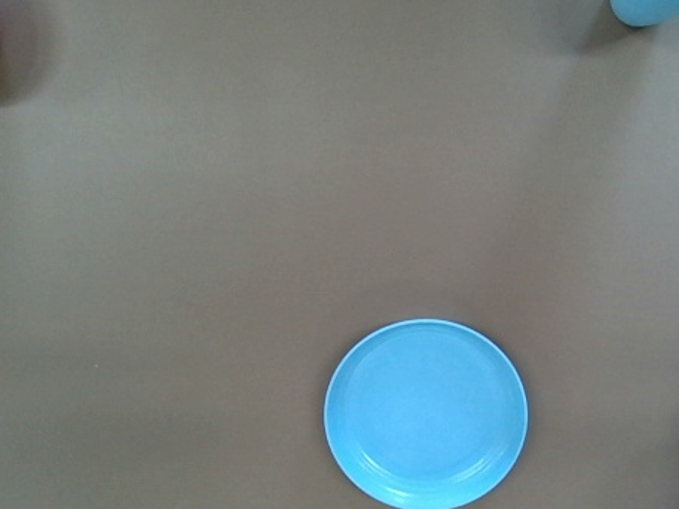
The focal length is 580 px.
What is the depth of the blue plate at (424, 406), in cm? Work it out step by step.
Actual size: about 20.0 cm
Opposite edges: (324, 415), (526, 415)
Size in pixels = 526 - 324 = 202 px
Distance from the camera = focal length * actual size / size in pixels = 580 * 20.0 / 202 = 57.4 cm
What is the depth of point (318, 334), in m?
0.580
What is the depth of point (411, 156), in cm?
54.5
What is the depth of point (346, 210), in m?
0.556
